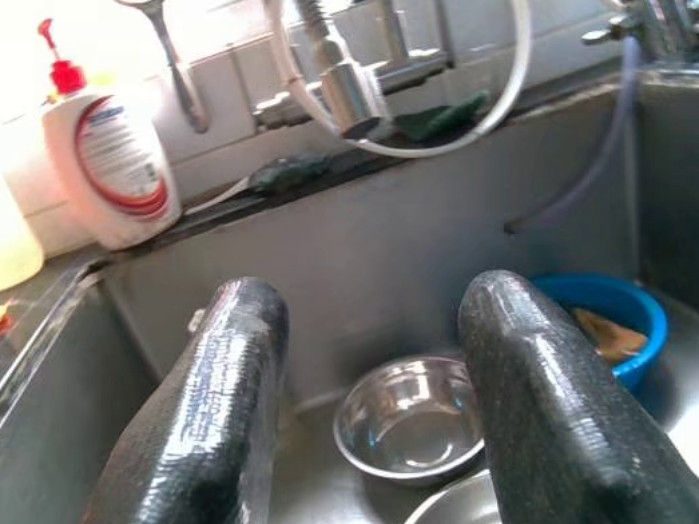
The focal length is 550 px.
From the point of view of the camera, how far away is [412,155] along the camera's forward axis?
0.45 m

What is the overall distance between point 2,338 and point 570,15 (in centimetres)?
55.9

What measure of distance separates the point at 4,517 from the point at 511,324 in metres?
0.29

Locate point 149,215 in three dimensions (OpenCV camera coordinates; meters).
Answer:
(-0.177, -0.041, 0.462)

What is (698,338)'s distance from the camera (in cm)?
46.4

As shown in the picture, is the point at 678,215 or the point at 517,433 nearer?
the point at 517,433

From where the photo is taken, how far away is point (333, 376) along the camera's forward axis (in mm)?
543

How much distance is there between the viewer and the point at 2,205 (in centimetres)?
46.6

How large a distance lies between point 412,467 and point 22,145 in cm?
45.0

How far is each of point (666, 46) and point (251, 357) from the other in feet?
1.15

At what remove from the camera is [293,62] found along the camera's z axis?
441mm

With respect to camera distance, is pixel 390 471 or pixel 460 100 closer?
pixel 390 471

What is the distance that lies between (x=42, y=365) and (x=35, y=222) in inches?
9.14

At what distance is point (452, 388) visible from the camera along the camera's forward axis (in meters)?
0.48

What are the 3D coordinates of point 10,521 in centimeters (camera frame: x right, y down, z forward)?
(-17.0, 13.0, 25.5)

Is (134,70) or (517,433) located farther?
(134,70)

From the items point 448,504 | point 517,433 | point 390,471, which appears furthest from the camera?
point 390,471

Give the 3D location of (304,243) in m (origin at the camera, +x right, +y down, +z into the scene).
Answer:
(-0.042, -0.017, 0.486)

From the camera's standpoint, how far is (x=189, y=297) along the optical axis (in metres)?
0.48

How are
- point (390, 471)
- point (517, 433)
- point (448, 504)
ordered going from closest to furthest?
point (517, 433) → point (448, 504) → point (390, 471)

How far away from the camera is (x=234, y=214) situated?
475 mm

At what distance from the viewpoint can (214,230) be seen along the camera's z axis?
46.6cm

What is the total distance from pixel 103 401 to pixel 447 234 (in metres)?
0.33
